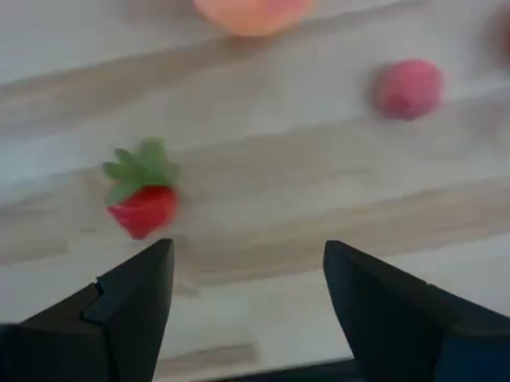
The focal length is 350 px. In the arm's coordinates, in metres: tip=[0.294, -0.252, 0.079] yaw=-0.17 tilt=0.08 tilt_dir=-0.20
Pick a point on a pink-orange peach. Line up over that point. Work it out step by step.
Pink-orange peach: at (250, 17)
Going straight down, the gripper lands at: (226, 176)
Offset right in the picture ≈ 0.007 m
Offset up in the picture ≈ 0.074 m
Picture right, in the arm's axes = (cos(yaw), sin(yaw)) = (cos(-0.17), sin(-0.17)) = (0.986, -0.169)
Picture up, in the arm's axes = (-sin(yaw), cos(yaw)) = (0.169, 0.986)
Move = offset right · picture right + offset up · picture up = 0.007 · (0.986, -0.169) + 0.074 · (0.169, 0.986) = (0.019, 0.072) m
New position = tip + move = (0.294, -0.252) + (0.019, 0.072) = (0.313, -0.180) m
Length of the move = √(0.019² + 0.072²) = 0.074 m
Lined up already (within 0.02 m)? 0.074 ≥ 0.02, so no
